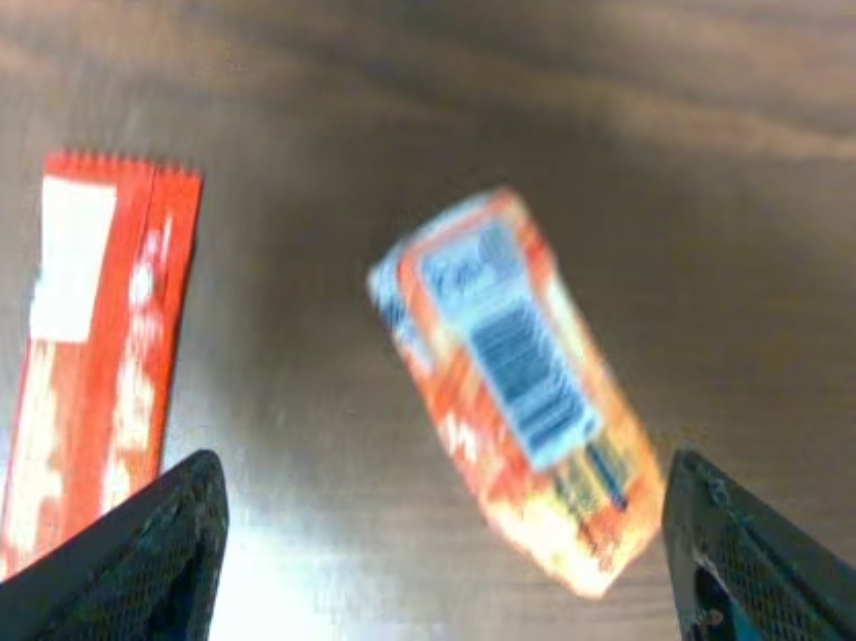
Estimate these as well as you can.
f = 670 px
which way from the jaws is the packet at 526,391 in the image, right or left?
right
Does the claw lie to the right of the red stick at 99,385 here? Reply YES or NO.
YES
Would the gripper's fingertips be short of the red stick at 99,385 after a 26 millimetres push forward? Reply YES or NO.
YES
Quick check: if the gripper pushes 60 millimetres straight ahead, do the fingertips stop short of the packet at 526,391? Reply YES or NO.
NO
